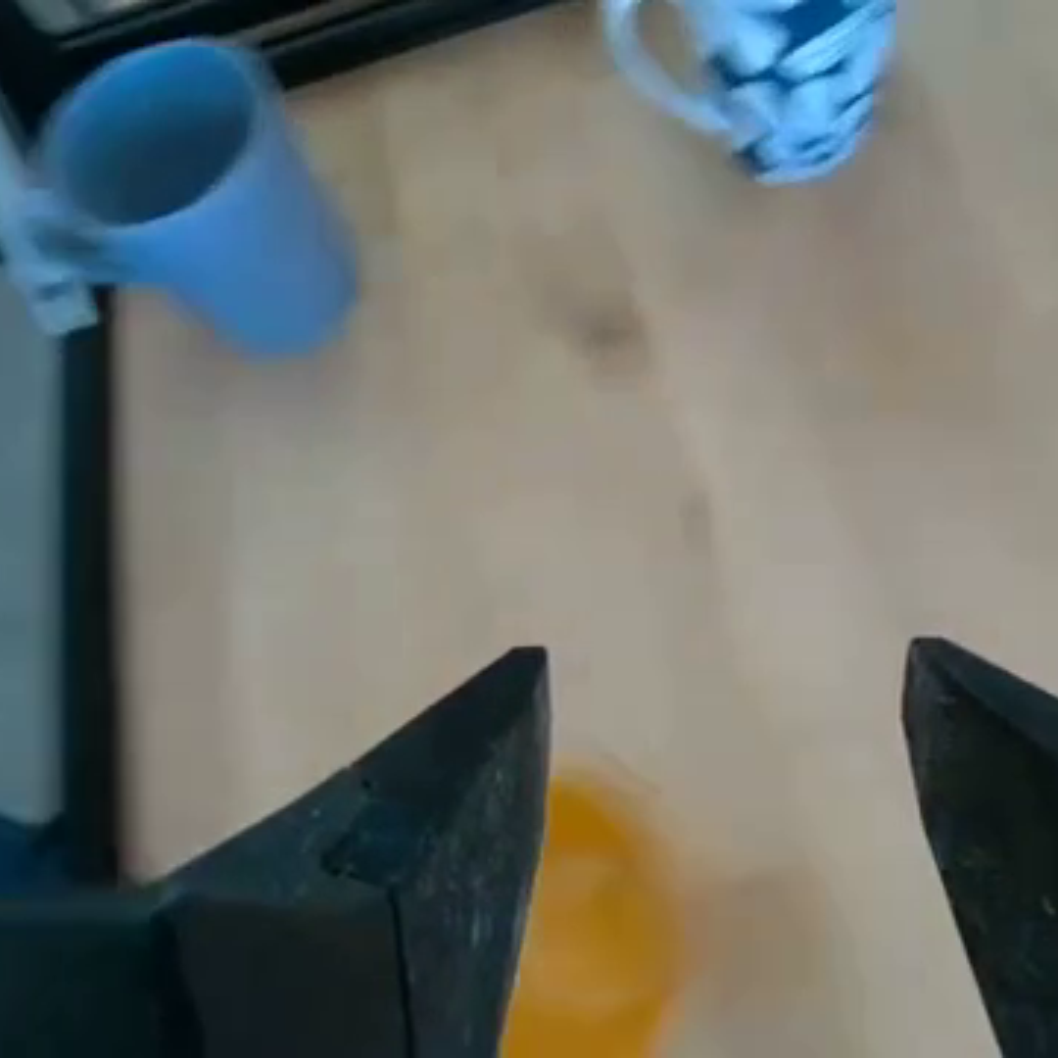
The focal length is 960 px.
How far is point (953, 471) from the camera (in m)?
0.347
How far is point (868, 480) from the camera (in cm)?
35.2
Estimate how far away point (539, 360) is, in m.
0.393
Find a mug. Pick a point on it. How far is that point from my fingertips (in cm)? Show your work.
Where the fingertips would meet: pixel (730, 696), depth ≈ 10.9 cm
Mug: pixel (163, 174), depth ≈ 37.8 cm
Forward = object depth − fingertip depth = 37.8 − 10.9 = 26.9 cm
Right of the fingertips ≈ -19.9 cm
Down from the fingertips ≈ -16.1 cm
Total distance = √(forward² + right² + down²) = √(26.9² + (-19.9)² + (-16.1)²) = 37.1 cm
